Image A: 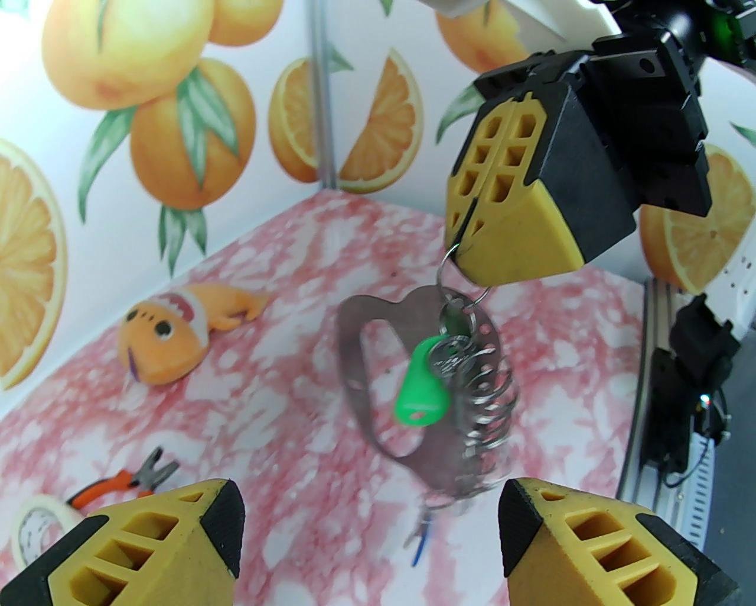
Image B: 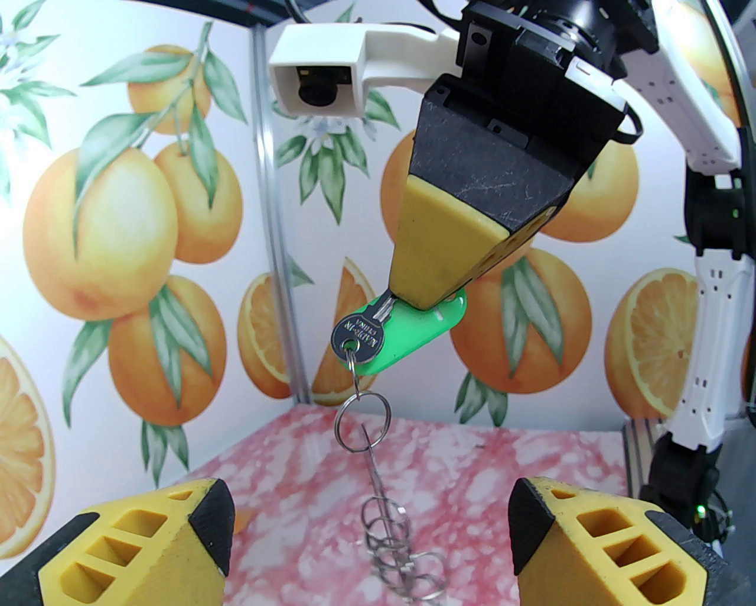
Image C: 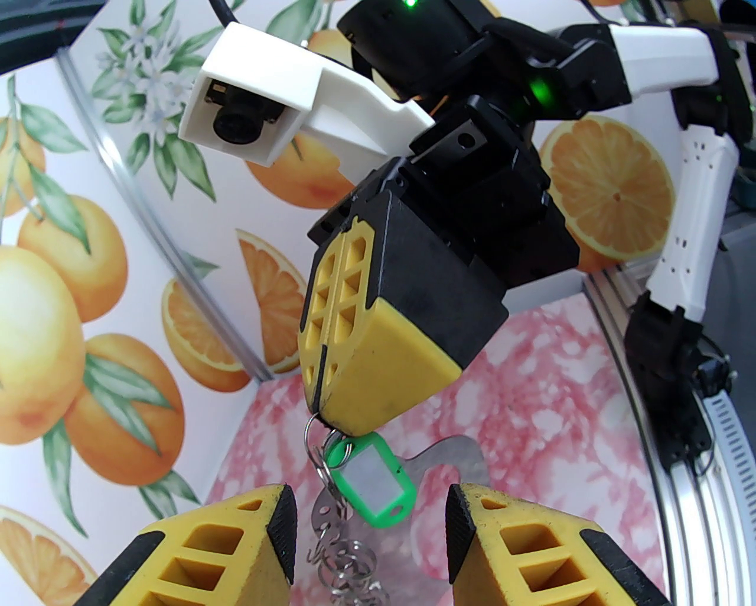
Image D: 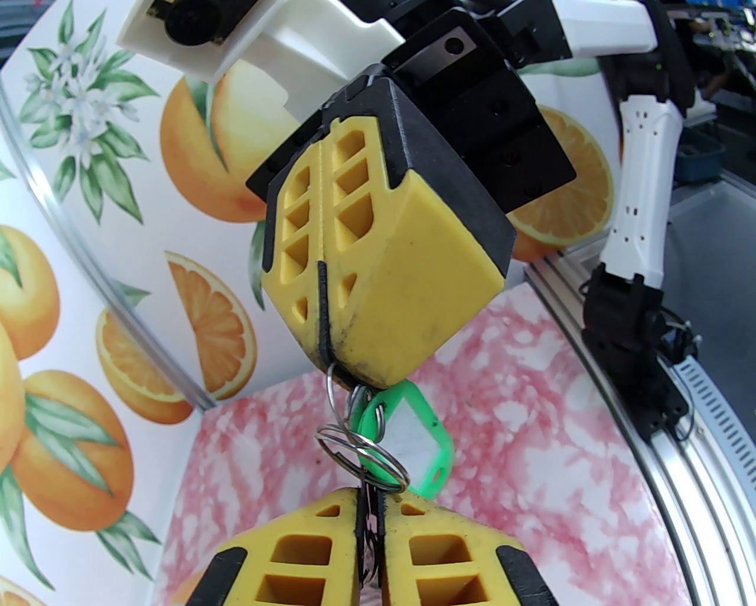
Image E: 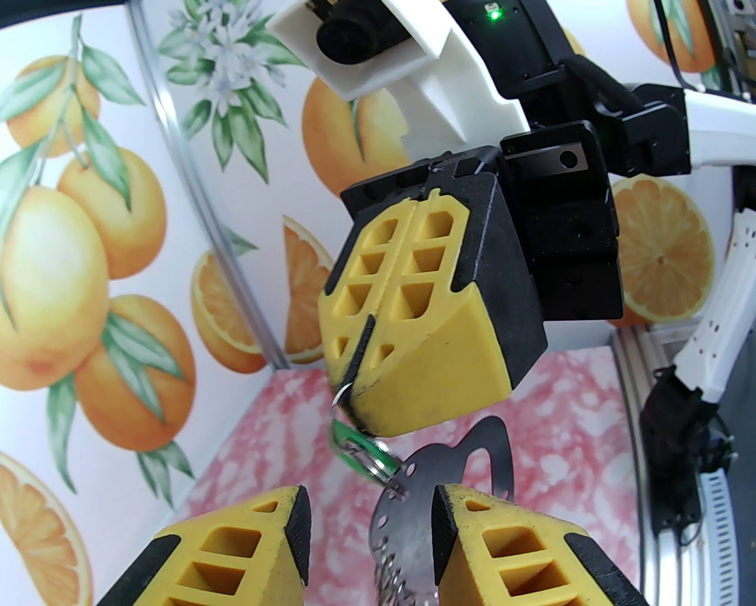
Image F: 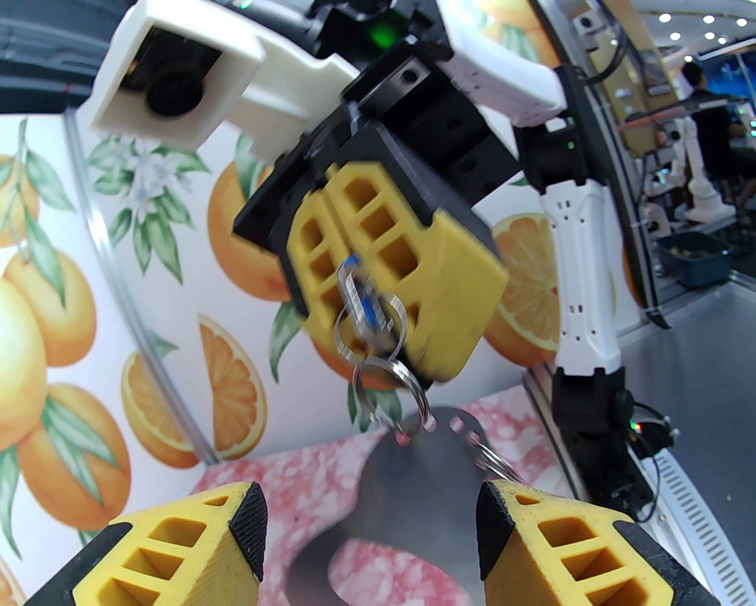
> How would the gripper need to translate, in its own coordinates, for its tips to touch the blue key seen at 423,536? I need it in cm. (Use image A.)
5.7 centimetres right, 23.3 centimetres down, 11.3 centimetres forward
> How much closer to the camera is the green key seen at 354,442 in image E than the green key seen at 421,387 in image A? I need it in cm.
5.0 centimetres
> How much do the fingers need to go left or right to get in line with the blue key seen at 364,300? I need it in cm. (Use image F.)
0.5 centimetres right
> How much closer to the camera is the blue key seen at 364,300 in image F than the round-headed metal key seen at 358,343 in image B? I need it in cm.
2.6 centimetres
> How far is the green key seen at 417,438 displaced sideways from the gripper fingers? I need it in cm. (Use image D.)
1.6 centimetres right
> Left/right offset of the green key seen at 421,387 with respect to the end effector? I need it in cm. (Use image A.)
2.6 centimetres right
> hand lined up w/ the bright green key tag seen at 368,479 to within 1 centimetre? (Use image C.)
nope
